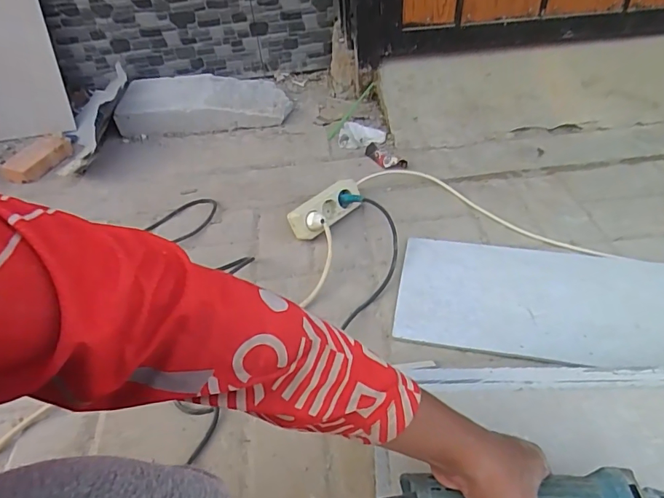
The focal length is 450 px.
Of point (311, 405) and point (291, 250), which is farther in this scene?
point (291, 250)

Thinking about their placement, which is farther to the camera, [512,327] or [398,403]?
[512,327]

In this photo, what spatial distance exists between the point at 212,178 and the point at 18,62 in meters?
0.79

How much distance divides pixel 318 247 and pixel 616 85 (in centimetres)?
94.1

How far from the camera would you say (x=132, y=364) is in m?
0.29

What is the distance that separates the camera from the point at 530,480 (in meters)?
0.36

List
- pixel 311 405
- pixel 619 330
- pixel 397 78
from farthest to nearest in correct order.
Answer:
1. pixel 397 78
2. pixel 619 330
3. pixel 311 405

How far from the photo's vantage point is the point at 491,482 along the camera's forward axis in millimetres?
346

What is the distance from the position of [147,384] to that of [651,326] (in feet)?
2.29

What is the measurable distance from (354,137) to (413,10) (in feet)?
1.18

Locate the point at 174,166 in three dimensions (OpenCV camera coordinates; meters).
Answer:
(-0.395, -0.207, 1.132)

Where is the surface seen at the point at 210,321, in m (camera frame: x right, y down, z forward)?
(-0.080, 0.048, 0.297)

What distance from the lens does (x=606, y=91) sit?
3.875 feet

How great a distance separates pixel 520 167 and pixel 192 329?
90.5 centimetres

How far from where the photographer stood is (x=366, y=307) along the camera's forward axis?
29.47 inches

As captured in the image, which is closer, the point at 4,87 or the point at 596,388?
the point at 596,388

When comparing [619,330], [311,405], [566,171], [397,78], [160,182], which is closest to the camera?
[311,405]

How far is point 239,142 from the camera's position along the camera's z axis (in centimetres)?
118.9

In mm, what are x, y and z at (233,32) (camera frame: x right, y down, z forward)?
(-296, -651, 1359)

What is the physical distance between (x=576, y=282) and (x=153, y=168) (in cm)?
97.7

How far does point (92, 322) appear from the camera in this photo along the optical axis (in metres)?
0.24

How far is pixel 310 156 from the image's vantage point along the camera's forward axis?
110.0cm

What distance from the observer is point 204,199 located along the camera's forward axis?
3.239 ft
